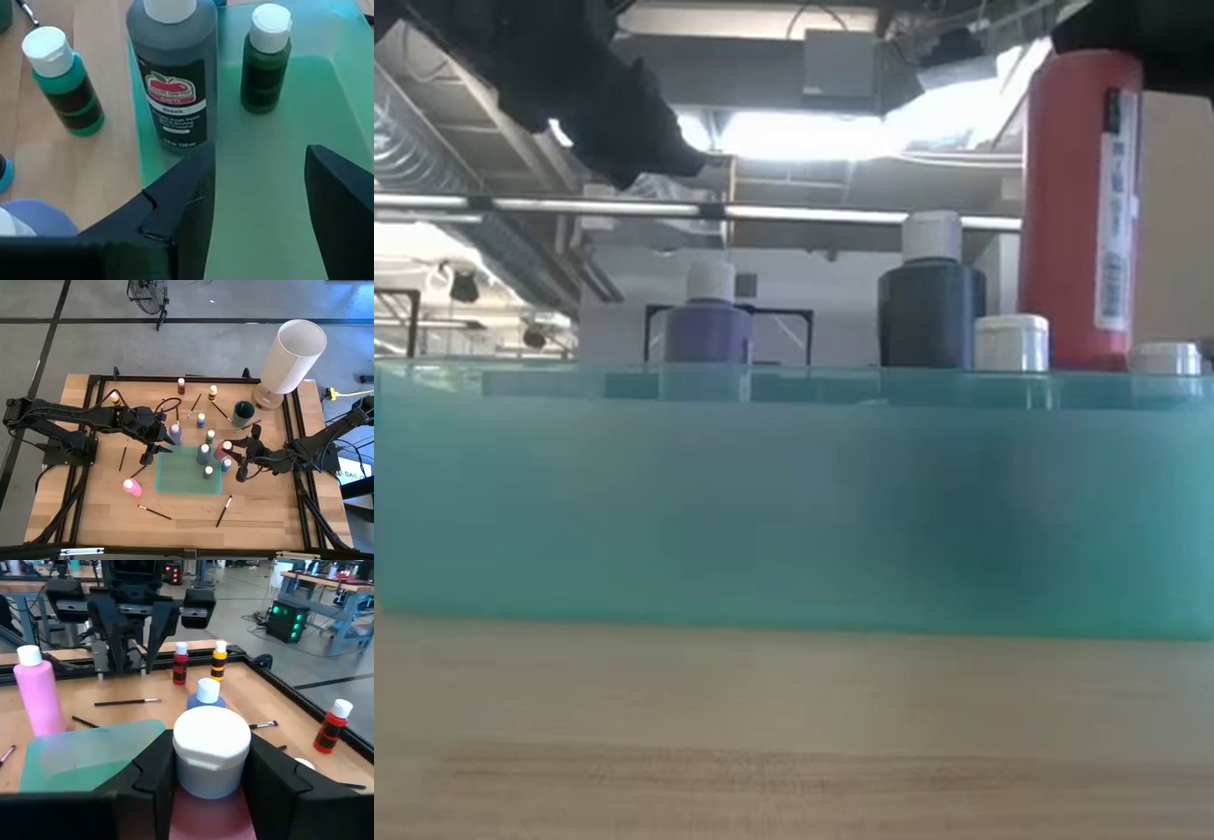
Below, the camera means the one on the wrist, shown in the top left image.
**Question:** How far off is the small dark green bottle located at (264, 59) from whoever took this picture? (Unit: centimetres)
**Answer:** Approx. 27.5 centimetres.

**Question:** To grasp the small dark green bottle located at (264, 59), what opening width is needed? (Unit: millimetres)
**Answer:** Approx. 33 millimetres.

